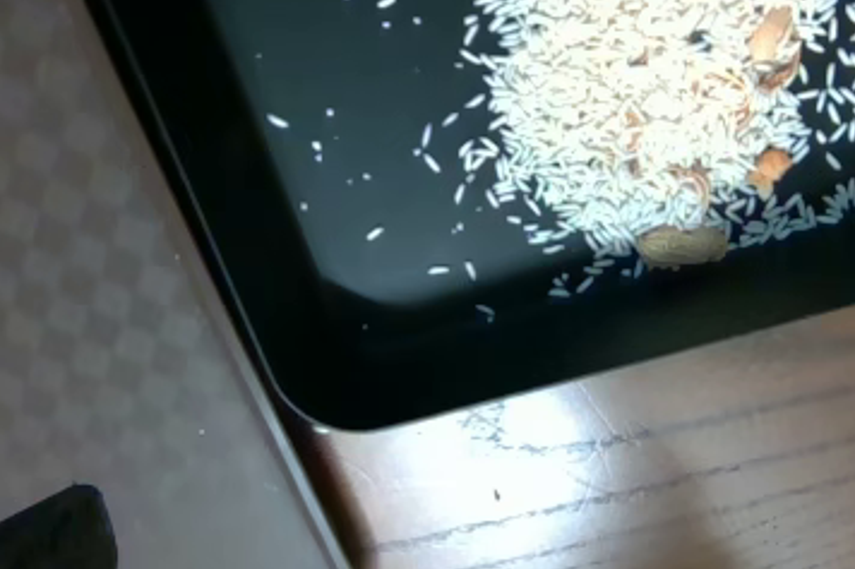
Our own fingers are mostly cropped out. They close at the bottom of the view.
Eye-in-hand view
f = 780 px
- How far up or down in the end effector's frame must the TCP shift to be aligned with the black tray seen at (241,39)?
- 37 mm up
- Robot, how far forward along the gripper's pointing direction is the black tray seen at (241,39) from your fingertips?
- 173 mm
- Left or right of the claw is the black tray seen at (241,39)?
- Left
